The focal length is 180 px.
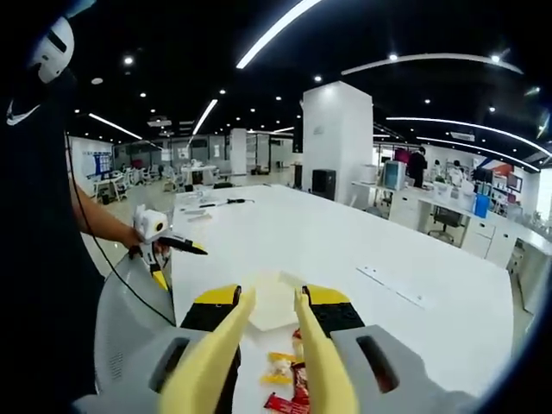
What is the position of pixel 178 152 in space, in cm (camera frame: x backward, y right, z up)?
(-583.7, -347.2, 203.8)

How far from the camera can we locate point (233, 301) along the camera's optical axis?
3.34 inches

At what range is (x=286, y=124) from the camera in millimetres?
5568

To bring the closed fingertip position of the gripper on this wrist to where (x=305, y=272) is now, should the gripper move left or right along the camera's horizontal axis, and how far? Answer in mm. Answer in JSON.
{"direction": "right", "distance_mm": 93}

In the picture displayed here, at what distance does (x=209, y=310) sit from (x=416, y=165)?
178.74 inches

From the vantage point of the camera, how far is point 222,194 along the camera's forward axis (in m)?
1.635

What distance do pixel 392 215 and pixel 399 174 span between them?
560 mm

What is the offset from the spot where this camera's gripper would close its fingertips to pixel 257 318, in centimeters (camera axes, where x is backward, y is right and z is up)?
(-24.3, -4.9, -20.5)

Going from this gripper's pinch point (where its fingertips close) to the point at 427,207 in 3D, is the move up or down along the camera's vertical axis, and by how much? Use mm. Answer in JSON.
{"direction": "up", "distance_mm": 60}

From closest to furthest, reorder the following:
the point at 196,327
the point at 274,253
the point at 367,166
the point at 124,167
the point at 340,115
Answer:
1. the point at 196,327
2. the point at 274,253
3. the point at 367,166
4. the point at 340,115
5. the point at 124,167

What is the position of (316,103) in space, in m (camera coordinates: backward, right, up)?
(-3.086, 0.846, 2.032)

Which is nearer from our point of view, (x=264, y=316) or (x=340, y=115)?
(x=264, y=316)

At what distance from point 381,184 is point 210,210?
241.7 centimetres

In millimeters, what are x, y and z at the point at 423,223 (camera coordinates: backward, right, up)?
(-2163, 2386, -256)

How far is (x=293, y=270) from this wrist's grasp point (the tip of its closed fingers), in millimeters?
474

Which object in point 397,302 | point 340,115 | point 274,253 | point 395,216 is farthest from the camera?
point 340,115

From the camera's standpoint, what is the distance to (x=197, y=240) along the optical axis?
0.754 metres

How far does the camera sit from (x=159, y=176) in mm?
5918

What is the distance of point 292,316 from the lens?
373 millimetres

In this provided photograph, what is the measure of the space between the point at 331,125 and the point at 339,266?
116.76 inches

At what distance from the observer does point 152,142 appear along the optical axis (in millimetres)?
5495

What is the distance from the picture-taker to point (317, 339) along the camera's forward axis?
0.054m

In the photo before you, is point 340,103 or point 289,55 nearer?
point 289,55

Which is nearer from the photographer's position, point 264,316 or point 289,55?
point 264,316

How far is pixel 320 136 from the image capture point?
317.9 centimetres

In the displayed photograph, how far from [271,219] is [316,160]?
267.9 cm

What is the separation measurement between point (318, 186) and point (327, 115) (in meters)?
1.358
